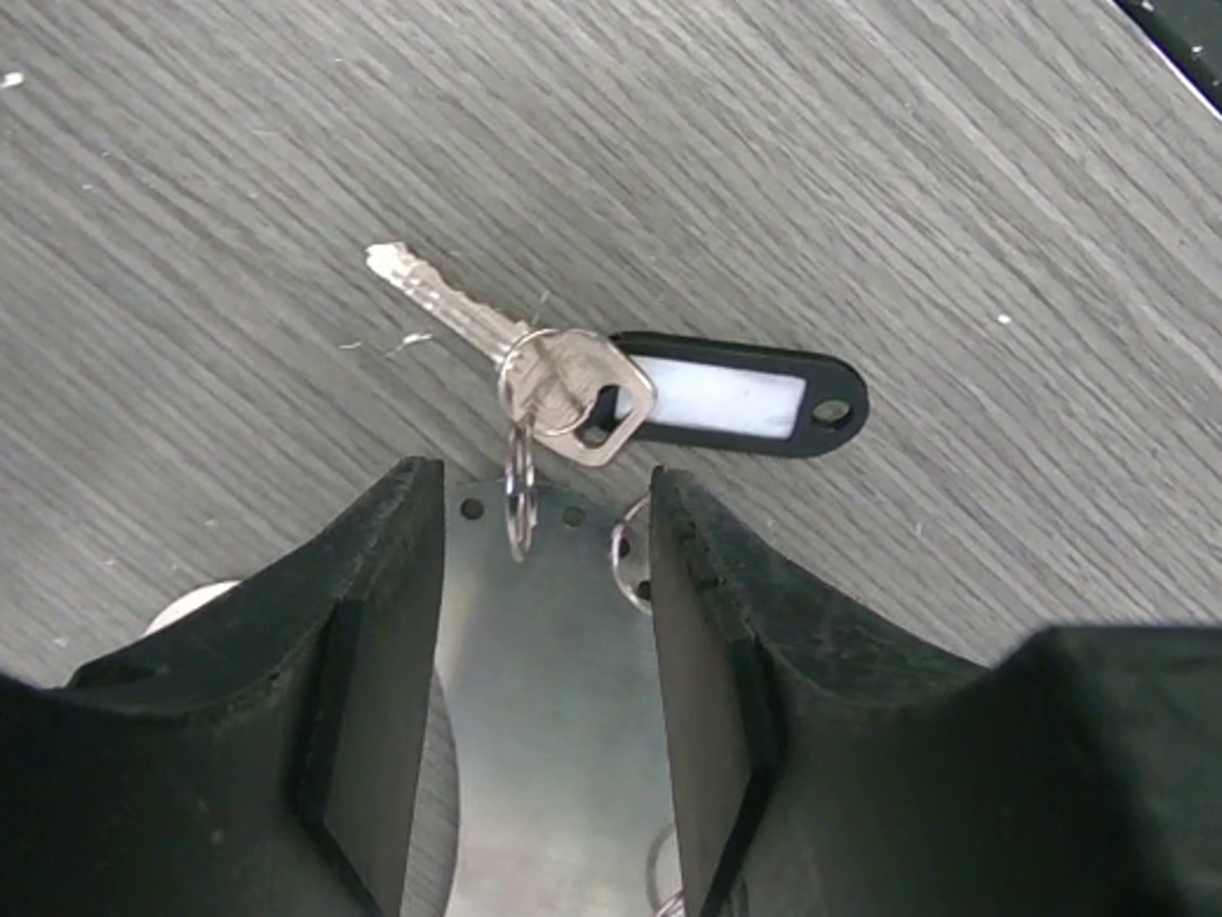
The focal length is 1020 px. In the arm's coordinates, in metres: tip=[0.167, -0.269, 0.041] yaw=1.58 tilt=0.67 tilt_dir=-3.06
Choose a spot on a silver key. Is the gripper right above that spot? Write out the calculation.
Silver key: pixel (558, 365)
Going straight down, the gripper lands at: (554, 435)
Offset right in the image: about 0.000 m
Offset up in the image: about 0.013 m
Image right, in the arm's axes = (cos(yaw), sin(yaw)) = (cos(1.58), sin(1.58)) = (-0.009, 1.000)
Image up, in the arm's axes = (-sin(yaw), cos(yaw)) = (-1.000, -0.009)
Move = offset right * image right + offset up * image up = 0.000 * (-0.009, 1.000) + 0.013 * (-1.000, -0.009) = (-0.013, 0.000) m
Goal = tip + move = (0.167, -0.269) + (-0.013, 0.000) = (0.154, -0.269) m
Distance to move = sqrt((-0.013)^2 + 0.000^2) = 0.013 m
Lined up (within 0.02 m)? 0.013 < 0.02, so yes
